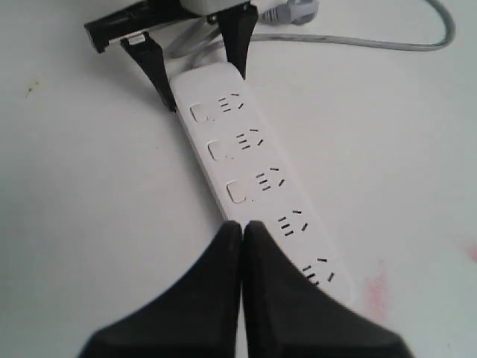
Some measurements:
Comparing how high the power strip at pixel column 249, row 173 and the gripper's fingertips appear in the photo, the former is higher.
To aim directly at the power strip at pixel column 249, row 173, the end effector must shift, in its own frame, down.
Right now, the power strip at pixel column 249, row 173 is 20.0 centimetres from the gripper tips.
